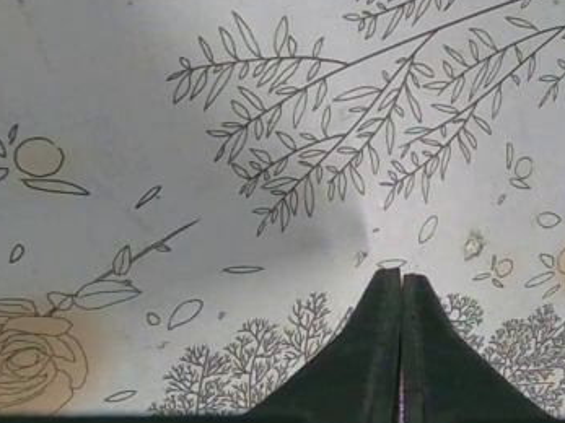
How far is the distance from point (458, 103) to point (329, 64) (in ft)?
0.112

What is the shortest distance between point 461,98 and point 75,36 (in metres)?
0.082

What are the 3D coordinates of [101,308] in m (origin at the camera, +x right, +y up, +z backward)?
(-0.035, -0.019, -0.148)

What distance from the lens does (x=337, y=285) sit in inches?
6.53

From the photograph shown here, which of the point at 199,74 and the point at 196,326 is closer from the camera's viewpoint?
the point at 199,74

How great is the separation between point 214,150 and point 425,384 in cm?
7.4

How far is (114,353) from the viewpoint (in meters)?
0.153

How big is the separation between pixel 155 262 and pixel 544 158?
9.8 cm

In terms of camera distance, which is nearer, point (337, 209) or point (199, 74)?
point (199, 74)

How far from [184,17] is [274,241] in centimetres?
5.1

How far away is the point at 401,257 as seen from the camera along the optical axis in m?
0.169

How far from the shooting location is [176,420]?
0.114 feet

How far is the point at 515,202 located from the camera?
0.175 metres

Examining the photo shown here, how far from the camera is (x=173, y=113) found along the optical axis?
138 mm

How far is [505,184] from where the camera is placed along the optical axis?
0.171 metres

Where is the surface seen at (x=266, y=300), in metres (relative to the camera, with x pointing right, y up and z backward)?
(-0.003, -0.020, -0.161)

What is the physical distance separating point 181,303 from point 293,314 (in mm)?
26

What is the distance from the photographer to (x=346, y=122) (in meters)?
0.150

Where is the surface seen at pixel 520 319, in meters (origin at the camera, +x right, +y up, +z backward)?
(0.068, -0.031, -0.192)

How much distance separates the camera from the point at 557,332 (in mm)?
200
